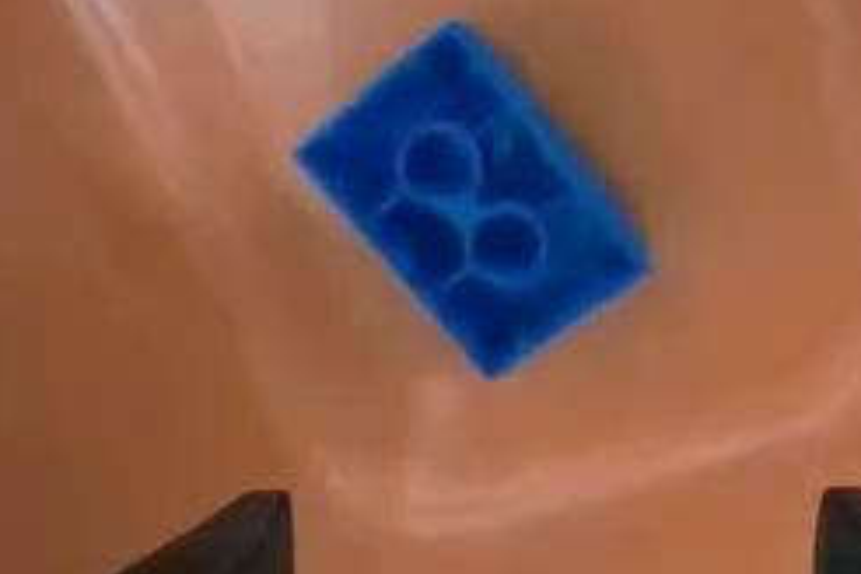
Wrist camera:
Find the depth of the blue block @ column 442, row 162. In meters, please. -> About 0.176 metres.
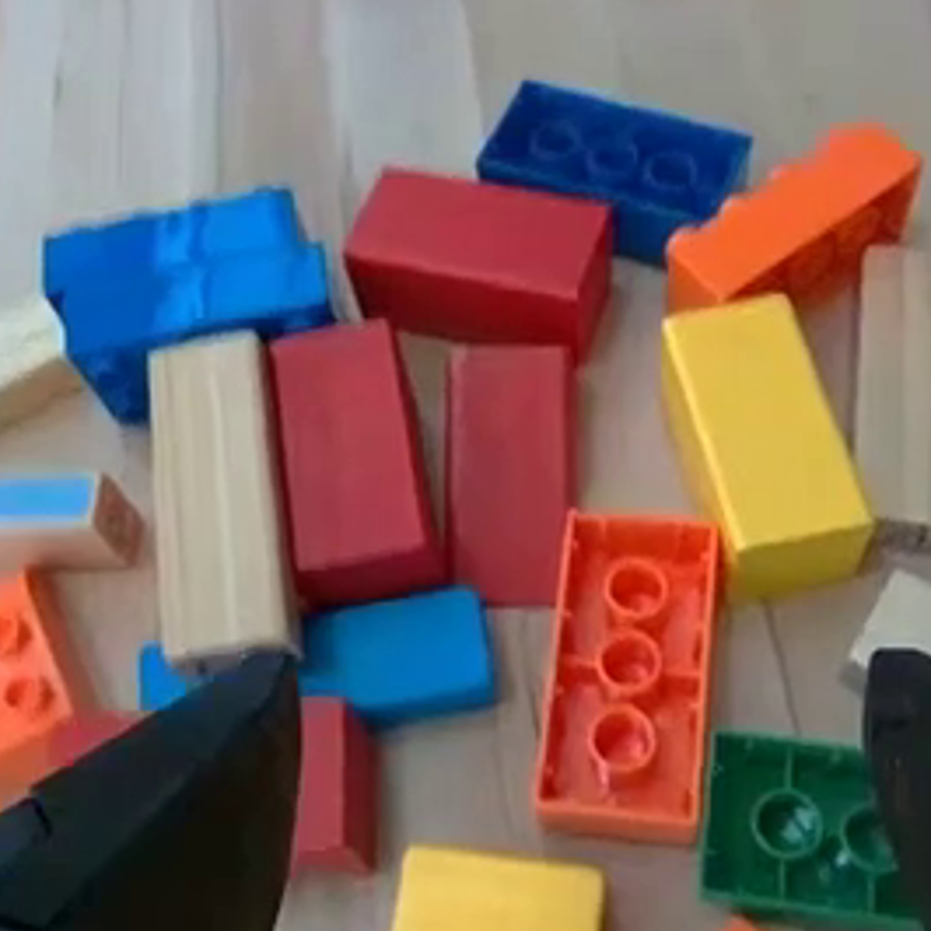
Find the depth of the small red block @ column 509, row 477. In meters, please. -> About 0.260 metres.
